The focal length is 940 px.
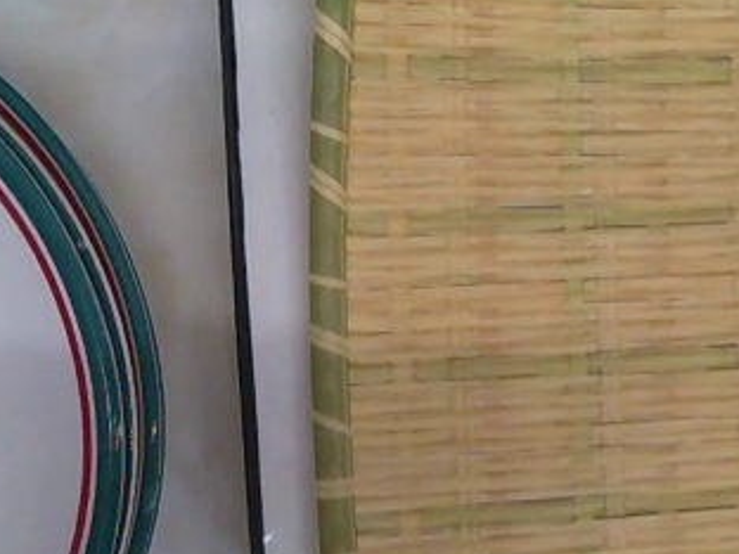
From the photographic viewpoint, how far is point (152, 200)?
227mm

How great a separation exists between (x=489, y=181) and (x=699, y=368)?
0.221ft

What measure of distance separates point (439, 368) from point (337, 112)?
6.2 centimetres

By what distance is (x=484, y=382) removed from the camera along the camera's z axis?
215mm

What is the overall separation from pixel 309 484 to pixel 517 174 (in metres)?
0.085

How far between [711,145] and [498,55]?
2.19 inches

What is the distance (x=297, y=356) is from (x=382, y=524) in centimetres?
4.3

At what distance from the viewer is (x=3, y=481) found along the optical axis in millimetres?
188

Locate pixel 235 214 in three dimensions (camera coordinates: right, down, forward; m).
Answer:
(-0.030, -0.014, 0.211)

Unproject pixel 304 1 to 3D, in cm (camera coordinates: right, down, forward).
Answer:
(-1.4, -6.0, 20.8)

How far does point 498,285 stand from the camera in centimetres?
21.6

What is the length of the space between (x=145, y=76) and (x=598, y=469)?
0.143 meters

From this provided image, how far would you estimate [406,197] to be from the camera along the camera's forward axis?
213 millimetres

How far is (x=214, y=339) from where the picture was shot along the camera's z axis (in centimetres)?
22.7

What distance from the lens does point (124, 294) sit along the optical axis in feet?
0.635

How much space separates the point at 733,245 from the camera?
22.2 cm

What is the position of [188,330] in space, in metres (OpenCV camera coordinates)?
(-0.044, 0.013, 0.226)

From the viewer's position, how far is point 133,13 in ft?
0.747
